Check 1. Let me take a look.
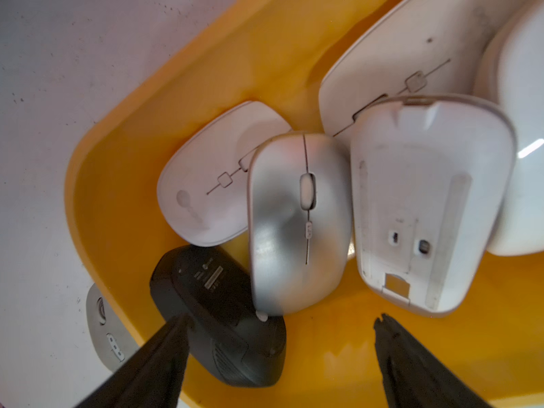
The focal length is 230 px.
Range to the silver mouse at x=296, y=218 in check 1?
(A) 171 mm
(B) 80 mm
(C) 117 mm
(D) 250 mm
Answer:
C
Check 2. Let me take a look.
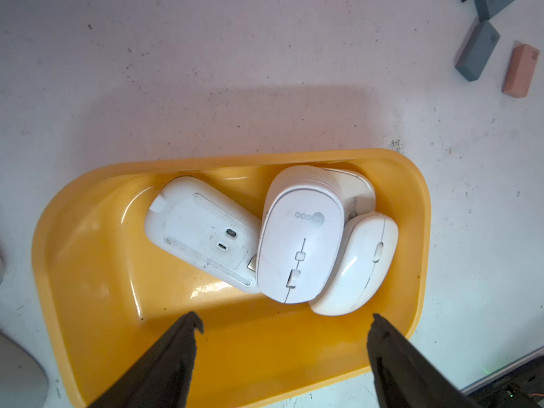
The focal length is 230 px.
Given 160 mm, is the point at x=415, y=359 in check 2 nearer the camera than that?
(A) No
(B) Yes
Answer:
B
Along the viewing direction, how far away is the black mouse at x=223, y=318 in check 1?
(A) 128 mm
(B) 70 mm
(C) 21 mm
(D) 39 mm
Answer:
A
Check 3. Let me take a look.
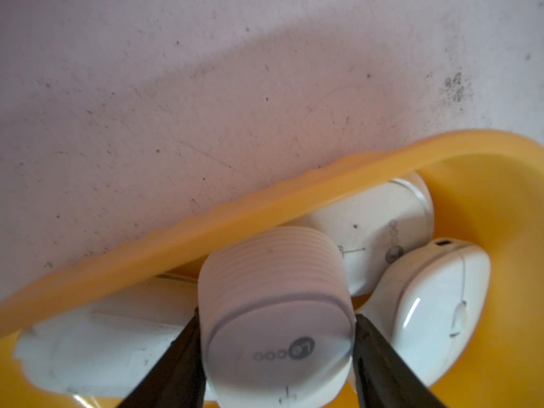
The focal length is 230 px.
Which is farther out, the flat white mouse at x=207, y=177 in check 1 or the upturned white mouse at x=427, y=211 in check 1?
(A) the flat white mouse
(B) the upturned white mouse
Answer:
A
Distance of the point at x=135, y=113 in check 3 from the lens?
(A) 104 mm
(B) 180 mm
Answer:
A
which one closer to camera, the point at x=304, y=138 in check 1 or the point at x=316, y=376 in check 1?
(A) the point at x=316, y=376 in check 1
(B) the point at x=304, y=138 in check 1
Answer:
B
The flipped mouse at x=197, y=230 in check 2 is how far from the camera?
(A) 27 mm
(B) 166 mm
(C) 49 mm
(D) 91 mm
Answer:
B
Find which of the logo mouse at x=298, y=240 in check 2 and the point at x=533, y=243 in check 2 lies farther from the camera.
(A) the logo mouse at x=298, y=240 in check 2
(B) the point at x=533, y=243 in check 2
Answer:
B
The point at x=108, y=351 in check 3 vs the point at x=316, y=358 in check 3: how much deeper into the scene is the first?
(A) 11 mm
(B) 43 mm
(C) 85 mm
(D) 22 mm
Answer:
D
